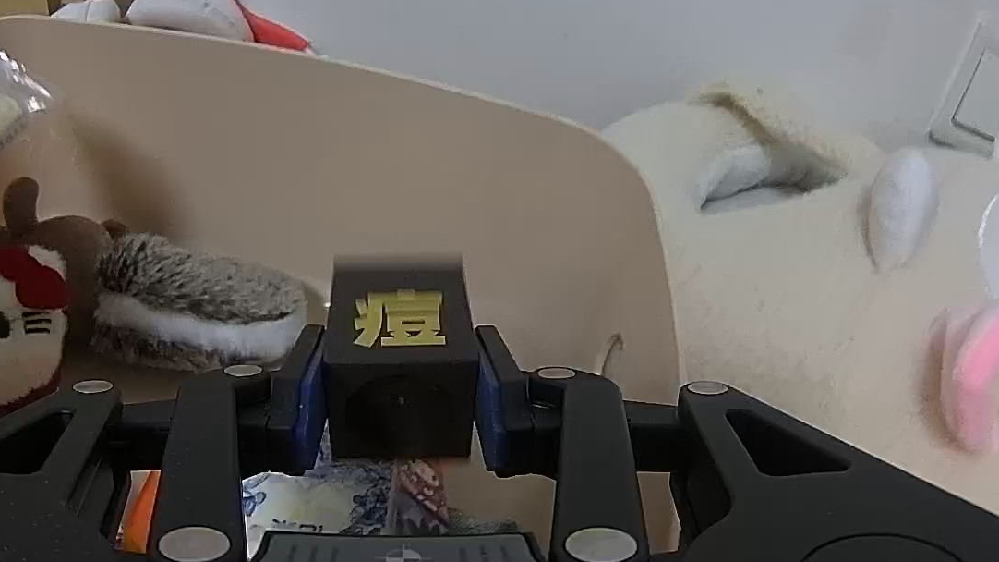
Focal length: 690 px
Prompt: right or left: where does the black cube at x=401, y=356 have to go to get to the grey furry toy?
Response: Left.

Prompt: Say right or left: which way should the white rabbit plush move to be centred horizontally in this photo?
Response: Left.

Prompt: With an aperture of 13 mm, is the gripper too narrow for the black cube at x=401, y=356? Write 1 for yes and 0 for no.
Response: 1

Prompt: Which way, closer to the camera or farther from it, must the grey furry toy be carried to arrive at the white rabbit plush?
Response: Closer.

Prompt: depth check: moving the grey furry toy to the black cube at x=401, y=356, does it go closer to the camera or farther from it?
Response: Closer.

